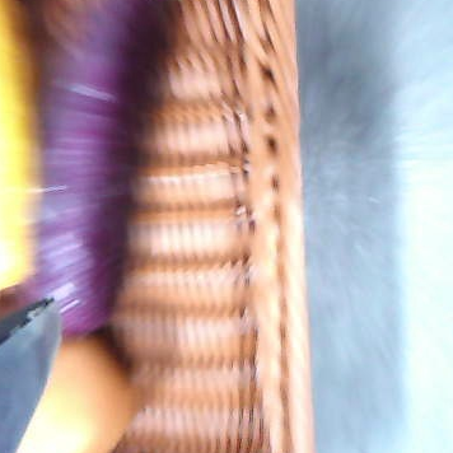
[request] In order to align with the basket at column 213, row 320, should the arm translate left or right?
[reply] Left
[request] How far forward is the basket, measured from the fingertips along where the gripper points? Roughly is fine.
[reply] 9 cm
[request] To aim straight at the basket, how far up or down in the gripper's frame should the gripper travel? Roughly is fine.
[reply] Down 6 cm
